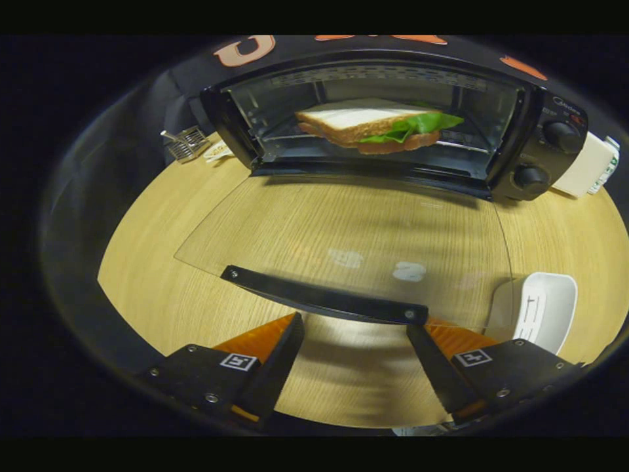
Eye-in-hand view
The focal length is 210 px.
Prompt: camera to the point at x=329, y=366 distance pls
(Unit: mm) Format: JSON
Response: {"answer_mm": 151}

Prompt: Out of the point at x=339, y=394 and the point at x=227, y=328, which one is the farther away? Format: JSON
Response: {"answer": "point at x=227, y=328"}

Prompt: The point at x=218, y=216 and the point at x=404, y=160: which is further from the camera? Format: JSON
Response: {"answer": "point at x=218, y=216"}

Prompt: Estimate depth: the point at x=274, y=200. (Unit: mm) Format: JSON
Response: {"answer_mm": 275}

